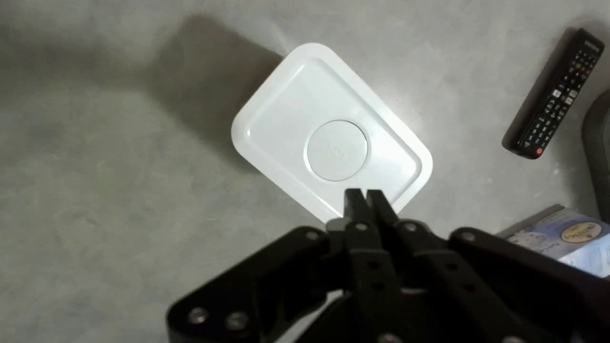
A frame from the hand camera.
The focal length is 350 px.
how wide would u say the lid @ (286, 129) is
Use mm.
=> The span of the lid @ (286, 129) from edge to edge is 106 mm.
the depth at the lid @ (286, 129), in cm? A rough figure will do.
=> The camera sees the lid @ (286, 129) at a depth of 27 cm.
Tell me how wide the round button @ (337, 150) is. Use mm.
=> The physical width of the round button @ (337, 150) comes out to 49 mm.
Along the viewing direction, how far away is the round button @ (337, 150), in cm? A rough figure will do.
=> Measured from the camera, the round button @ (337, 150) is 28 cm away.
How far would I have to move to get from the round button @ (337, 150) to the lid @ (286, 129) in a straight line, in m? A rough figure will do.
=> The round button @ (337, 150) and the lid @ (286, 129) are 0.04 m apart.
